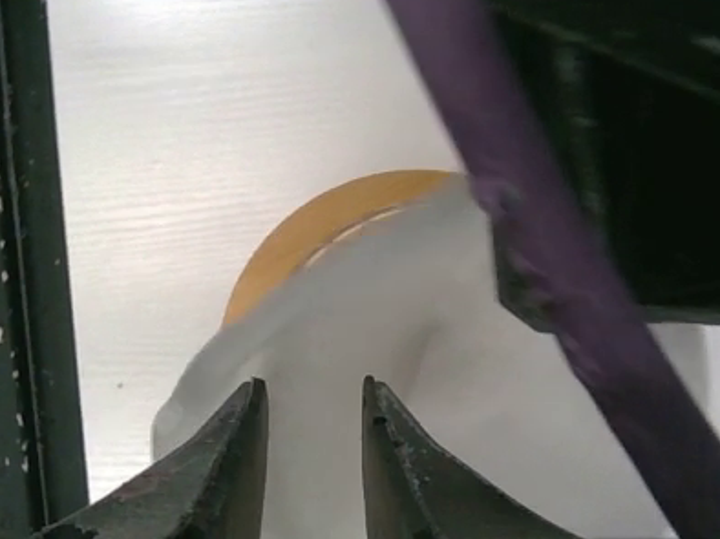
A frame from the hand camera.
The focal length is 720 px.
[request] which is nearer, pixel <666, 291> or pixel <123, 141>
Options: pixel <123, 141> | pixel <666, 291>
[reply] pixel <666, 291>
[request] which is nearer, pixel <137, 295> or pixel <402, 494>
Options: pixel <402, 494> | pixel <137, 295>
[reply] pixel <402, 494>
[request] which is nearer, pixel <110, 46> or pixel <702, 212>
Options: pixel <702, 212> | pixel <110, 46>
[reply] pixel <702, 212>
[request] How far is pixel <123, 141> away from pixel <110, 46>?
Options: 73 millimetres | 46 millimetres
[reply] 46 millimetres
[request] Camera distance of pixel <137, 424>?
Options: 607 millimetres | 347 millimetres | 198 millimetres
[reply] 347 millimetres
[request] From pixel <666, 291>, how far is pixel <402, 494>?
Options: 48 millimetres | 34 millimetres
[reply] 48 millimetres
